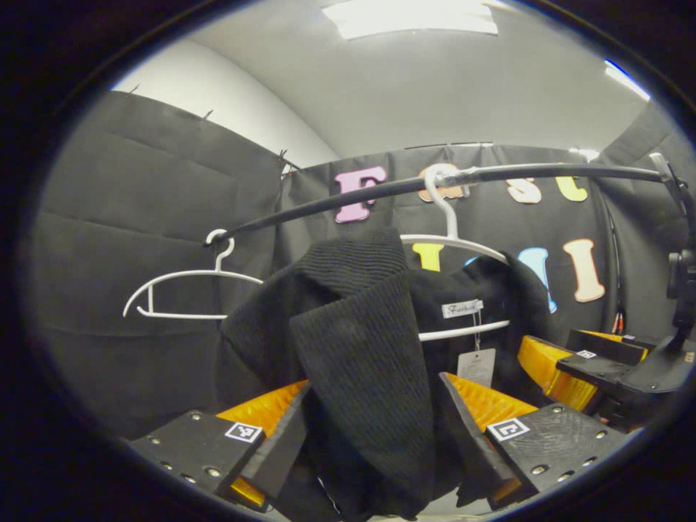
The distance from the camera to the black rail near x=491, y=176 is 21 centimeters.
A string stretched from the white label near x=461, y=309 to pixel x=484, y=120 would measure 286 centimeters.
When pixel x=264, y=126 and the white label near x=461, y=309 are compared by camera distance, the farther is pixel x=264, y=126.
The nearer to the camera, of the black knit garment near x=359, y=341 and pixel x=543, y=233, is the black knit garment near x=359, y=341.
The camera sees pixel x=396, y=222 at a depth of 105 centimeters.
